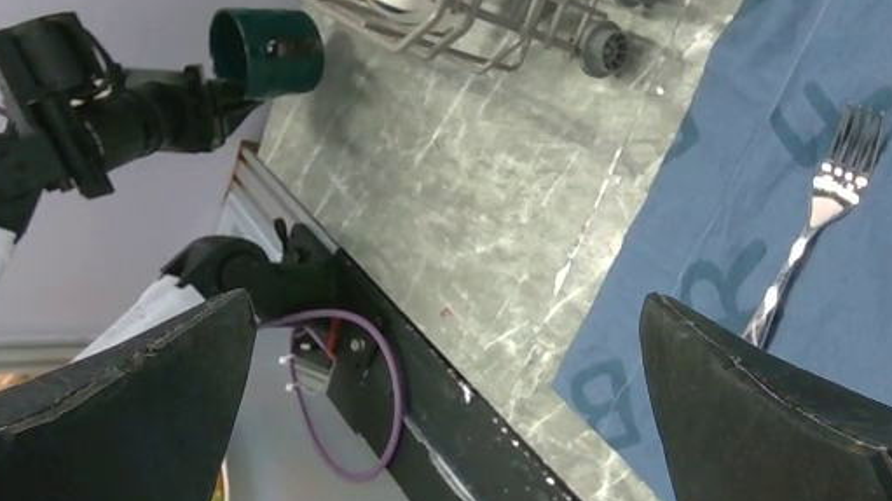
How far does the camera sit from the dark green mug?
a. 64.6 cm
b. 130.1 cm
a. 64.6 cm
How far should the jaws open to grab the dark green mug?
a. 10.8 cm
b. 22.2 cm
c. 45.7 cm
a. 10.8 cm
